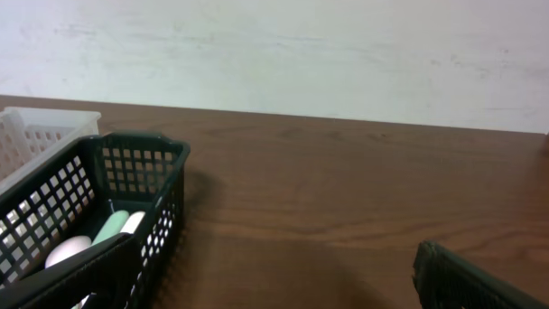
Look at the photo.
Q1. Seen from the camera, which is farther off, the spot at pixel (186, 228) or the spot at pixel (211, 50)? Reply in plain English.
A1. Measured from the camera, the farther of the spot at pixel (186, 228) and the spot at pixel (211, 50) is the spot at pixel (211, 50).

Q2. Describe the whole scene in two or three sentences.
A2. A dark basket with a grid of holes stands on the left of a brown wooden surface, holding a few pale objects, with part of a white basket beside it. A plain whitish wall runs behind the surface. Two black gripper fingers reach in from the lower corners.

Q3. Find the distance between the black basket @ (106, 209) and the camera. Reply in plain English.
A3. The range from the camera to the black basket @ (106, 209) is 13.7 inches.

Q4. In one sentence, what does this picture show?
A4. It shows a mostly bare brown wooden tabletop with a dark basket holding a few pale items and a white basket at its left, seen between two black gripper fingers.

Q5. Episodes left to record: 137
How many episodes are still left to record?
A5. 137 episodes

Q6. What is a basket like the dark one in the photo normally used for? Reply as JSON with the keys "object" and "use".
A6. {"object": "basket", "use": "holding and storing small items"}

